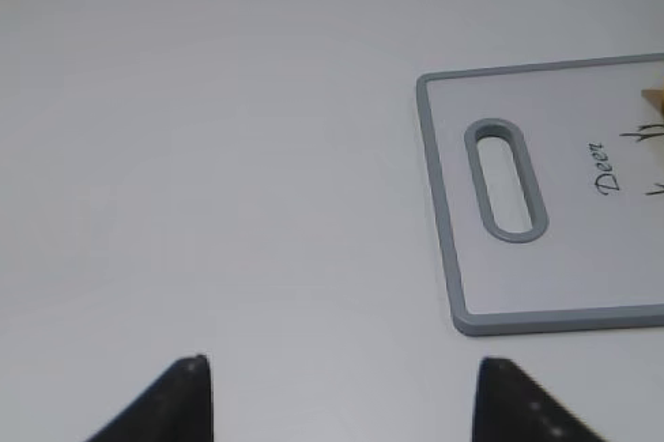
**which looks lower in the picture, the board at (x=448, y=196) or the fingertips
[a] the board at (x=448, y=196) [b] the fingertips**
b

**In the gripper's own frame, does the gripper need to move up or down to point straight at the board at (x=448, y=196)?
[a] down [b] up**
a

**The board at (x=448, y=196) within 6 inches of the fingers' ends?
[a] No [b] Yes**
a

